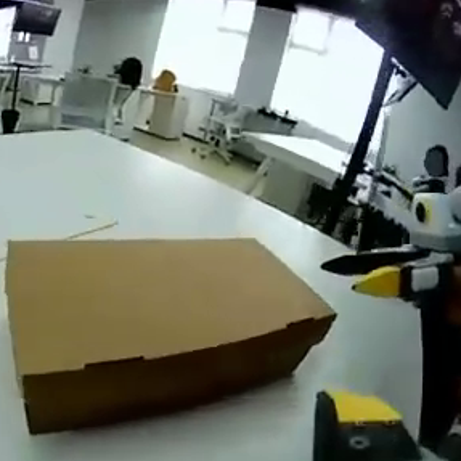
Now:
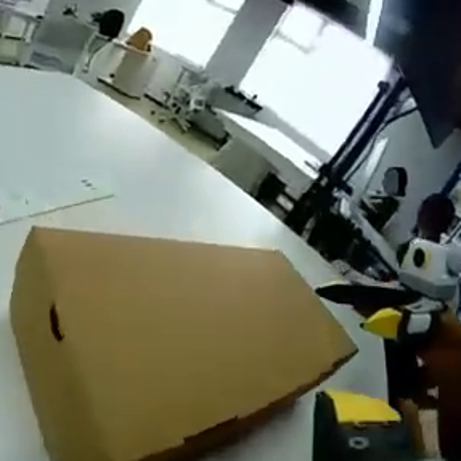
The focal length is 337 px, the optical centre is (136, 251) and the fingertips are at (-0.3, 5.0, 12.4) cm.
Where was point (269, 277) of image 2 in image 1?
[239, 257]
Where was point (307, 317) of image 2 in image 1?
[276, 284]
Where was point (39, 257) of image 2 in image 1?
[14, 265]
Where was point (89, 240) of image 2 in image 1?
[62, 246]
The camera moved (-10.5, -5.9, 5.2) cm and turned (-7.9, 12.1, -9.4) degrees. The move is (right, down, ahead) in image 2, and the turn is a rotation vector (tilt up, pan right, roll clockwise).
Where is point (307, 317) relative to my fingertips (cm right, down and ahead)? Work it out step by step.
In image 1: (276, 284)
Lens distortion: too large to triangulate
Depth ≈ 29.6 cm
Right of the camera ≈ 16.8 cm
Down from the camera ≈ 6.5 cm
From the fingertips = (right, down, depth) − fingertips = (16.8, 6.5, 29.6) − (-0.3, 5.0, 12.4) = (17.1, 1.5, 17.2) cm
Between the fingers? no
